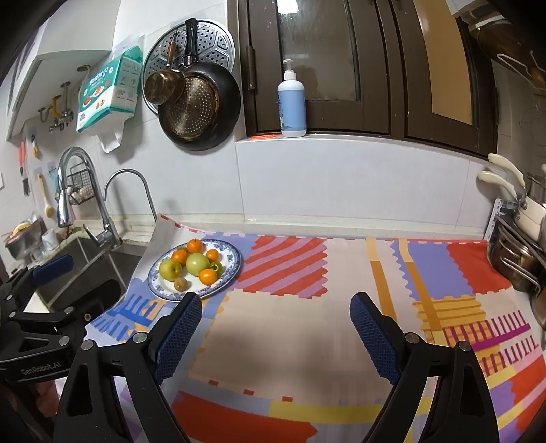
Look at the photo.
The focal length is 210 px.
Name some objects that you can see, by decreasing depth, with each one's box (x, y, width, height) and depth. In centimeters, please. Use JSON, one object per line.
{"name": "orange fruit", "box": [187, 239, 16, 15], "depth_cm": 47.9}
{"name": "blue and white plate", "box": [147, 239, 95, 63], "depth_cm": 46.5}
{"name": "orange fruit", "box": [205, 249, 14, 13], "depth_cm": 45.1}
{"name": "orange fruit", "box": [171, 248, 18, 18], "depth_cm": 44.3}
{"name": "green apple", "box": [186, 253, 24, 24], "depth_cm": 40.3}
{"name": "green apple", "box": [159, 258, 23, 24], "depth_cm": 39.0}
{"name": "orange fruit", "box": [199, 269, 19, 17], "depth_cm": 38.7}
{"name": "black frying pan", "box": [158, 18, 83, 133], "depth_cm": 38.0}
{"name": "small metal saucepan", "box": [144, 36, 42, 70], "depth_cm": 30.9}

